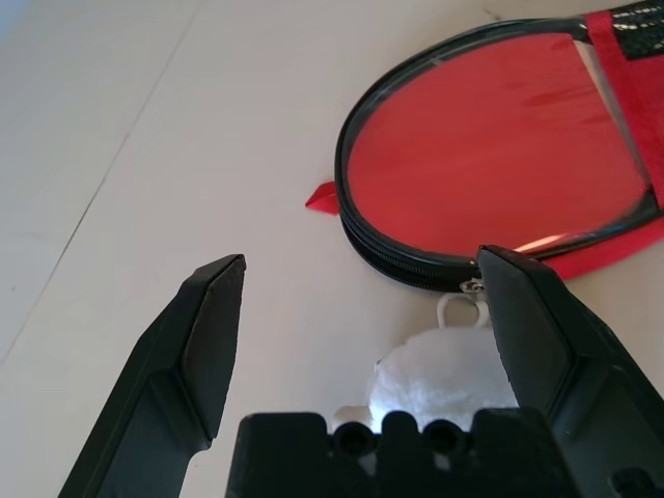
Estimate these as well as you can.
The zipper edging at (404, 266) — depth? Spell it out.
Nine inches.
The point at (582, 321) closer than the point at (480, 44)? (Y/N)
Y.
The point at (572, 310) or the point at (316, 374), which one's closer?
The point at (572, 310).
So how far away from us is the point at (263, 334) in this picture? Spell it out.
Ten inches.
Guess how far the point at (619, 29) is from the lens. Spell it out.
Nine inches.
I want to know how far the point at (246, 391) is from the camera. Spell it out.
Nine inches.
